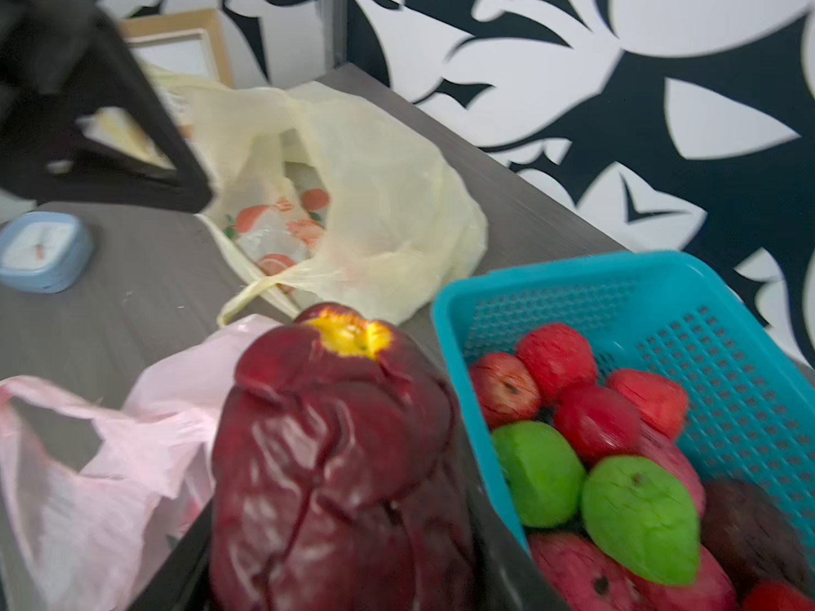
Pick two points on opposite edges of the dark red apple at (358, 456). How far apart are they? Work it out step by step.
Physical size ≈ 4.6 cm
Edge pixels: (211, 456), (455, 456)
Size in pixels = 455 - 211 = 244 px
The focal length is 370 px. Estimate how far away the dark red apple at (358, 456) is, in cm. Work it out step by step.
Distance from the camera = focal length · physical size / size in pixels = 370 · 4.6 / 244 = 7.0 cm
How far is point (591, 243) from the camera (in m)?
0.49
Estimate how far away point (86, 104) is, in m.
0.13
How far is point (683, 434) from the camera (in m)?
0.35
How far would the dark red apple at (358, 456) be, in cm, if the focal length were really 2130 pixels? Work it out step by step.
Distance from the camera = focal length · physical size / size in pixels = 2130 · 4.6 / 244 = 40.2 cm
